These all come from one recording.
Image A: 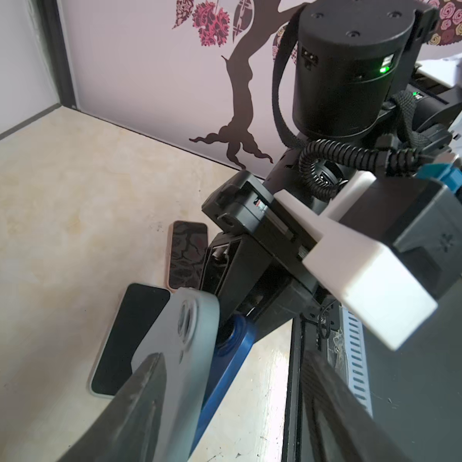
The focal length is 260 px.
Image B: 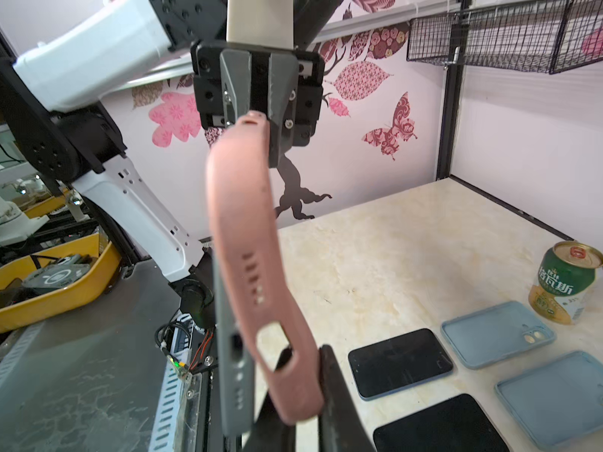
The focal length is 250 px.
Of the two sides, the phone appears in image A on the left.
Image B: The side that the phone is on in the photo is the right.
